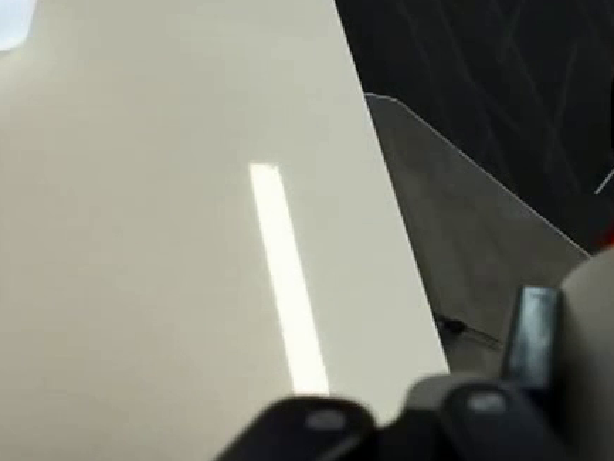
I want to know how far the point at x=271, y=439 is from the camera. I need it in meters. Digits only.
0.12
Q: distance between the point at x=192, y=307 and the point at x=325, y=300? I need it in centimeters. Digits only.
5
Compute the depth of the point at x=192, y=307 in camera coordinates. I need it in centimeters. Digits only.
33
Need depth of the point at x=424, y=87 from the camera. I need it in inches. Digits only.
80
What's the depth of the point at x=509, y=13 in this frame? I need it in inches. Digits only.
92
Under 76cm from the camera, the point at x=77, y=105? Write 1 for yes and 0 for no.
1
